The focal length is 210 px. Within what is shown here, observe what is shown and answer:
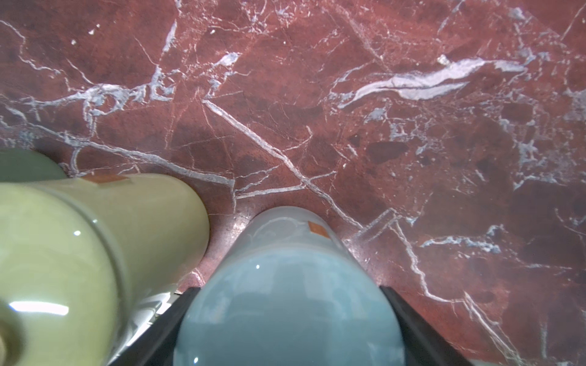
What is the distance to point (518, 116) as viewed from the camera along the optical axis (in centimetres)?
14.5

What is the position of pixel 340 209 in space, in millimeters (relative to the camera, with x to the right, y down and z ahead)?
(39, 20, 153)

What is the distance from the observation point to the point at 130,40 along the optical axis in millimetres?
149

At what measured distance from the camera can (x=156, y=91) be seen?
151 millimetres

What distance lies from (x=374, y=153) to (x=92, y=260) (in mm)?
158

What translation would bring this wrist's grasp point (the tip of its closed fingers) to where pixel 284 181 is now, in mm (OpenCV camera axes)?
(-3, -50, 58)

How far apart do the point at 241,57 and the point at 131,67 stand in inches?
3.20

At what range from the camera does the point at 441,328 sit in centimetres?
15.7

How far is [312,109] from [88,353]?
6.09 inches

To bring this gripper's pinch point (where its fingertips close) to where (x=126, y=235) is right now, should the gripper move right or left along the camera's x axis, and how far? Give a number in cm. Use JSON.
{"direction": "left", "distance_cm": 6.4}

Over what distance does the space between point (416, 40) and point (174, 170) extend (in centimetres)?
19.4

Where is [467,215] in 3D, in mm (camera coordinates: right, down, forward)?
(132, 24, 151)

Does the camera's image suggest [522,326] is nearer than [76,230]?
No

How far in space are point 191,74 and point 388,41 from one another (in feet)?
0.467

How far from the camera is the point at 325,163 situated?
151 mm

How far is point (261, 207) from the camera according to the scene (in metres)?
0.155

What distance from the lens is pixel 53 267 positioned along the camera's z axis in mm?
66

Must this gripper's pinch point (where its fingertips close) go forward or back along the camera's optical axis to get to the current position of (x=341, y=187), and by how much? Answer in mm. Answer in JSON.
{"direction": "forward", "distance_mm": 57}

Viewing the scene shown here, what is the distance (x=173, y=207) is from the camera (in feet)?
0.398

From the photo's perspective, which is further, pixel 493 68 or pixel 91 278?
pixel 493 68

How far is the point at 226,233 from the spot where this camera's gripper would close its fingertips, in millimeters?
79

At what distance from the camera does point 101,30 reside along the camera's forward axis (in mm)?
149

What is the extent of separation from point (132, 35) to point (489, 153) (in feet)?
0.882

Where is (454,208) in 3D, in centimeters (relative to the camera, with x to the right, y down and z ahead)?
(12.2, 2.0, 15.1)

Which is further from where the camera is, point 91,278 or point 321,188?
point 321,188
